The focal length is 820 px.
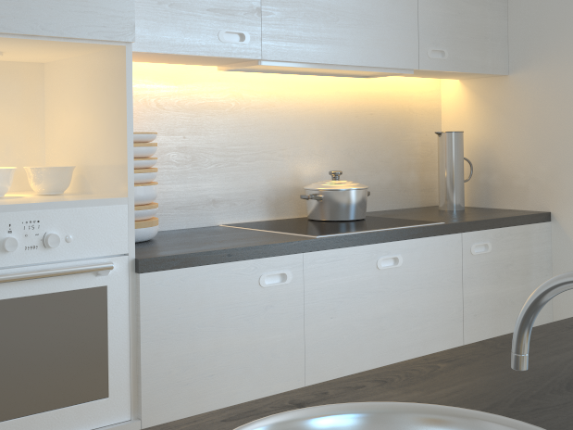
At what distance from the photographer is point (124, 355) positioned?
230 cm

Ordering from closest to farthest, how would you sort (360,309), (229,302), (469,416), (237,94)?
(469,416)
(229,302)
(360,309)
(237,94)

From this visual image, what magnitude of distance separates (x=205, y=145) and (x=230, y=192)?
0.22 metres

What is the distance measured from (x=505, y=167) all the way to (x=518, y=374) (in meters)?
2.70

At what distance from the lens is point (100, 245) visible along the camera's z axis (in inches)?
87.7

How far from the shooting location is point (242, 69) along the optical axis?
9.89 ft

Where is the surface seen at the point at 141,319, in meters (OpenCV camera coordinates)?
(-0.40, 0.29, 2.30)

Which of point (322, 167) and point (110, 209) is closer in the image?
point (110, 209)

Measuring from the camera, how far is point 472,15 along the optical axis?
347 cm

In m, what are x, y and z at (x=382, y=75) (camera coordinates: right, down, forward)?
(0.40, -0.58, 3.39)

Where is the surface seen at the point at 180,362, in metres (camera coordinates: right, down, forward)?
(-0.31, 0.42, 2.39)

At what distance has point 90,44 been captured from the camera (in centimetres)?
220

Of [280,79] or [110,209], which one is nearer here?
[110,209]

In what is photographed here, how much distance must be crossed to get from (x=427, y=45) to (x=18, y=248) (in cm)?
191

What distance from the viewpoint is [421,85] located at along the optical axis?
3864 millimetres

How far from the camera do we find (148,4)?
2.47 metres

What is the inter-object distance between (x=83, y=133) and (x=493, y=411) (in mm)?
1774

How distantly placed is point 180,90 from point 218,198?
17.5 inches

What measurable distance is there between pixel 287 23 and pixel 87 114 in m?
0.81

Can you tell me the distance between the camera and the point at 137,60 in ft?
8.93

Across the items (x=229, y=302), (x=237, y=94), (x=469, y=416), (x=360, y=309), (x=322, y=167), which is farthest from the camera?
(x=322, y=167)

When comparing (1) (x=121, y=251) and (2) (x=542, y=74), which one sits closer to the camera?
(1) (x=121, y=251)

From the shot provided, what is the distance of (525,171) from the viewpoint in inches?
143
